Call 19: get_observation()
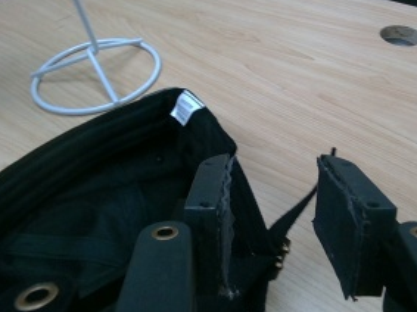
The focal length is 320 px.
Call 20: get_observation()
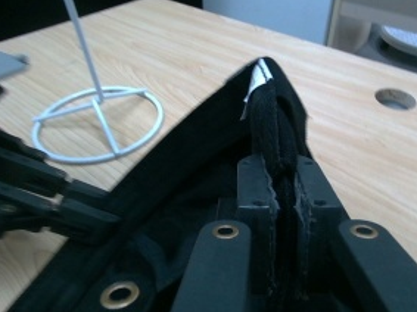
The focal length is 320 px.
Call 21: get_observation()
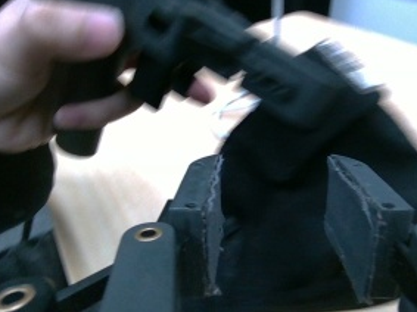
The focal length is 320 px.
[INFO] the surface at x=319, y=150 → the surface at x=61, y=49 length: 0.125 m
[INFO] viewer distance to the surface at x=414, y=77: 0.436 m
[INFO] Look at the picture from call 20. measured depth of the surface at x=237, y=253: 0.062 m
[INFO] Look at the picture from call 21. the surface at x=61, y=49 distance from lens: 0.144 m
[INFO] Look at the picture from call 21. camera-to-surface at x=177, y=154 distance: 0.361 m
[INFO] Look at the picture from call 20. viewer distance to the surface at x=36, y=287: 0.214 m
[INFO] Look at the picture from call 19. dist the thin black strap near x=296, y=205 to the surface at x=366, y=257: 0.157 m
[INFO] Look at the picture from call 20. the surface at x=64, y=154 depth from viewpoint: 0.333 m
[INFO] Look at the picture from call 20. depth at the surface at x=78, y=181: 0.241 m
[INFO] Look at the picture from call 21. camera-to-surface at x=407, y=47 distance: 0.516 m
